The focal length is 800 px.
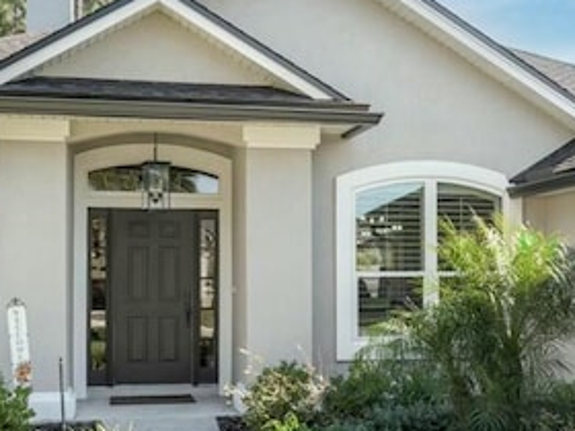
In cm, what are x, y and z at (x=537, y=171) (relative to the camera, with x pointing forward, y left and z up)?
(1116, -350, 61)

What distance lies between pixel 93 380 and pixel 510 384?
621 centimetres

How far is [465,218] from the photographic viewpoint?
11.2 metres

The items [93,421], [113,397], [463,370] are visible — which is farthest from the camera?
[113,397]

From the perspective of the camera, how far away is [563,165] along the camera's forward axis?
424 inches

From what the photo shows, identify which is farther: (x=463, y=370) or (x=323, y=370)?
(x=323, y=370)

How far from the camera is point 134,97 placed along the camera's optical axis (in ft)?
29.2

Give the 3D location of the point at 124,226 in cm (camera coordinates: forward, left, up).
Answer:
(1128, 229, -17)

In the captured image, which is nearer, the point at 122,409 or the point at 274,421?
the point at 274,421

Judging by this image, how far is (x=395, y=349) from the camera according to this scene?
7595mm

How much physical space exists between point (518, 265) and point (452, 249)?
2.13 feet

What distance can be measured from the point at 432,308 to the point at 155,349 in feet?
17.0

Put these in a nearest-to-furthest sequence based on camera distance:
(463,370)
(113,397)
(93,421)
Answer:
(463,370), (93,421), (113,397)

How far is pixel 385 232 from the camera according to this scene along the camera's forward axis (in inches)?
430

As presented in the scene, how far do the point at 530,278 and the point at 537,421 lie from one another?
1.37m

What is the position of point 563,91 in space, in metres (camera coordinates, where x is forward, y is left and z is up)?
(11.40, -3.94, 1.76)

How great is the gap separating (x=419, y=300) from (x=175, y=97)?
4.40m

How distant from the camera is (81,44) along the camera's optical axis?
962cm

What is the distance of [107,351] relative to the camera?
36.6 ft

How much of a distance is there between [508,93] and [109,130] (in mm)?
5681

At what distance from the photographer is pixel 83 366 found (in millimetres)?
10490

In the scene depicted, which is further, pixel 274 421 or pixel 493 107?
pixel 493 107

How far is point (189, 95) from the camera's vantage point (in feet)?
30.6
